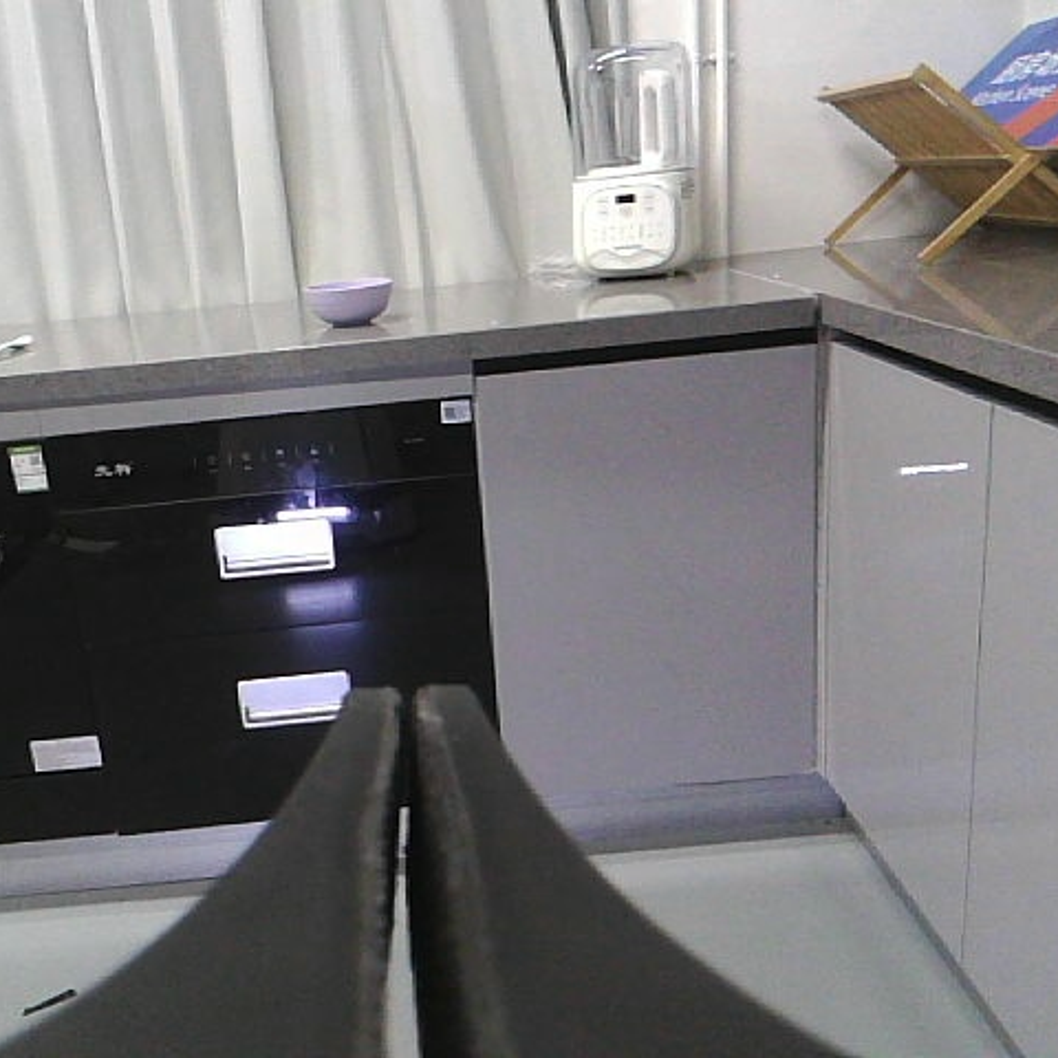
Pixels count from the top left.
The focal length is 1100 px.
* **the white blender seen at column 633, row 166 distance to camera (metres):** 1.72
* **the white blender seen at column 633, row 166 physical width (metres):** 0.18
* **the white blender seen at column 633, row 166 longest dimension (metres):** 0.35
